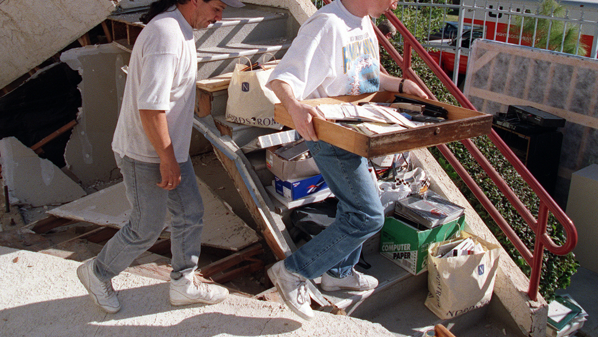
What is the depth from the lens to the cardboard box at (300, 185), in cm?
359.6
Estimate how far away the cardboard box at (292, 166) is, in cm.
362.5
